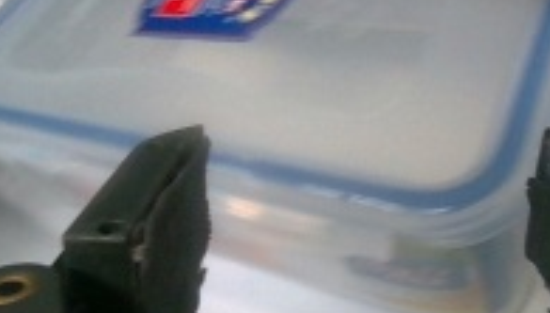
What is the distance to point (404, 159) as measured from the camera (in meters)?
0.127

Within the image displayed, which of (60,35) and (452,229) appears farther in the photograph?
(60,35)

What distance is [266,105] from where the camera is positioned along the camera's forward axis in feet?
0.493

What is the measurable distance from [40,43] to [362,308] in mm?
134

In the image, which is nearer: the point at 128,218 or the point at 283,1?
the point at 128,218

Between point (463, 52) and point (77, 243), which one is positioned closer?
point (77, 243)

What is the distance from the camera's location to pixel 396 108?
13.6 centimetres

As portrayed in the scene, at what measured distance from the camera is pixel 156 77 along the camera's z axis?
172mm

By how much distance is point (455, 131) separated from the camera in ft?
0.415

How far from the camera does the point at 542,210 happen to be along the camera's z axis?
9.2 cm

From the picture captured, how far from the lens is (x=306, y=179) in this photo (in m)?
0.133

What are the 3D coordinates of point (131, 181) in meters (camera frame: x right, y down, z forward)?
(-0.019, 0.003, 0.083)

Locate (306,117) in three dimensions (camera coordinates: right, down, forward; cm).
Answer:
(0.8, -0.9, 14.4)

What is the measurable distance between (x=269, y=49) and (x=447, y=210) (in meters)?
0.069

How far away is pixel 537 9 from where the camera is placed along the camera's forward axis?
13.9cm

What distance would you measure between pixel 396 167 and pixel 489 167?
0.025 metres

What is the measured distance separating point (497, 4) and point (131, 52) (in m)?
0.103

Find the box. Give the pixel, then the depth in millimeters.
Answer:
[320,21], 162 millimeters
